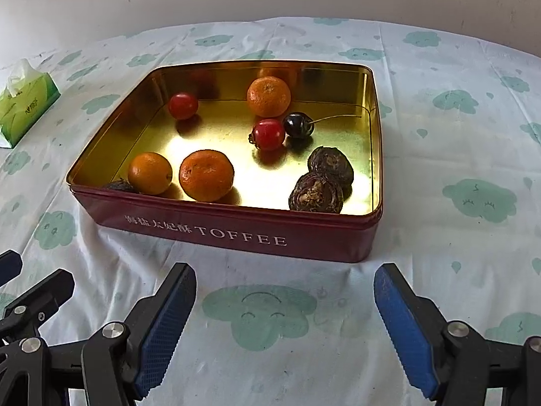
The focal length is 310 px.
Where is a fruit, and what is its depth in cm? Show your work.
Pixel: (205, 174)
Edges: (179, 175), (233, 175)
Size in pixels = 233 − 179 = 54 px
True size ≈ 4.1 cm
Distance from the camera = focal length × true size / size in pixels = 310 × 4.1 / 54 = 23.5 cm
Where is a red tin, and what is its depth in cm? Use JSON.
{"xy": [235, 235], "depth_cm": 19.5}
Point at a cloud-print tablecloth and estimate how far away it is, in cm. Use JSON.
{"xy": [510, 198], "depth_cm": 21.7}
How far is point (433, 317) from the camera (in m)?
0.077
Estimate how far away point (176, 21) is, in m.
0.653
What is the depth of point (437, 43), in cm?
41.2
